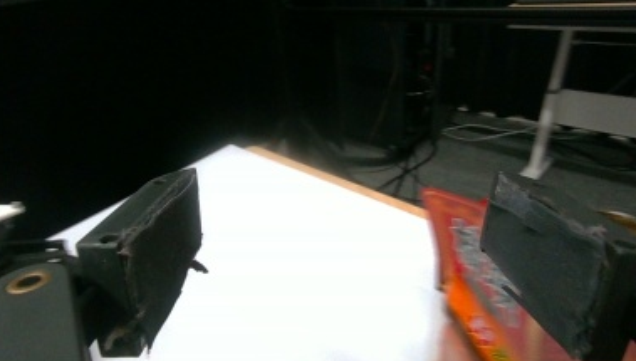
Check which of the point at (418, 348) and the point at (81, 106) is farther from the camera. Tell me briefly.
Looks like the point at (81, 106).
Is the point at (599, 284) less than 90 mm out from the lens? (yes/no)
Yes
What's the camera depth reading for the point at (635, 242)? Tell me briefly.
Estimated at 63 mm.
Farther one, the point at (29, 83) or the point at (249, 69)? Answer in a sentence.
The point at (249, 69) is further away.
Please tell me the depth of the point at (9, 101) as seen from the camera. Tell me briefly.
Close to 881 mm.
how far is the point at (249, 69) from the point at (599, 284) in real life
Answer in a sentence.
It comes to 1657 mm.
